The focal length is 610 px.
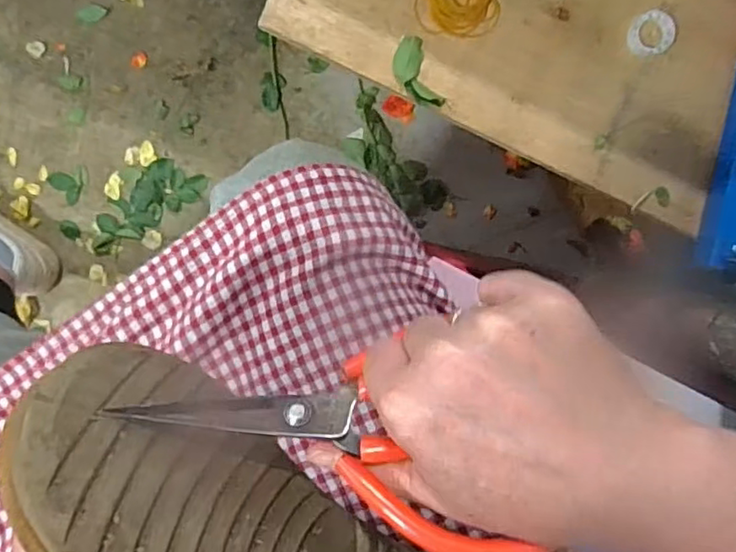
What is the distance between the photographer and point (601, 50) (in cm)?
56.8

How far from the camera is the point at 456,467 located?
20.0cm

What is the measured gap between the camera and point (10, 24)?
33.00 inches

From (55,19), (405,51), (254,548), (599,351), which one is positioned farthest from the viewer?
(55,19)

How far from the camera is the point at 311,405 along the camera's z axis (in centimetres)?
23.8

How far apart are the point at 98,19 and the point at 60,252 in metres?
0.327

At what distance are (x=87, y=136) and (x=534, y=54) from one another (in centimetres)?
61.7

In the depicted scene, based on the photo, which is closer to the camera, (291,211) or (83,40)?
(291,211)

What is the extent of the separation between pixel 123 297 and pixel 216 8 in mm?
587

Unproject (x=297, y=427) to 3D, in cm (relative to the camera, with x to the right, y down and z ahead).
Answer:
(-2.7, 5.9, 23.4)

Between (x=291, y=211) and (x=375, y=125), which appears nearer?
(x=291, y=211)

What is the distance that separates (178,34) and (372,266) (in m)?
0.606

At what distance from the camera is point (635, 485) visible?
18.9 cm

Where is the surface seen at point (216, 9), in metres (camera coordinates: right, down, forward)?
(-0.209, -0.366, 0.851)

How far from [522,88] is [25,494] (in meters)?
0.510

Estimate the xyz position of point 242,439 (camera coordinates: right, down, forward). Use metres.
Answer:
(-0.055, 0.071, 0.264)

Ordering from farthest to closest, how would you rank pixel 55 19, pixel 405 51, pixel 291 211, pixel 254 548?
pixel 55 19 > pixel 405 51 > pixel 291 211 > pixel 254 548

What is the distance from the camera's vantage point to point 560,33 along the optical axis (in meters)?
0.566

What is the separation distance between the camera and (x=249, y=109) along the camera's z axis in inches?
34.11

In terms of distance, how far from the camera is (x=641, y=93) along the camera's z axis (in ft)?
1.891

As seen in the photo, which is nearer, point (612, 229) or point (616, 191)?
point (616, 191)

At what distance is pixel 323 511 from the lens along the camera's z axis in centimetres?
28.0

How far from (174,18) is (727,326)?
770 millimetres
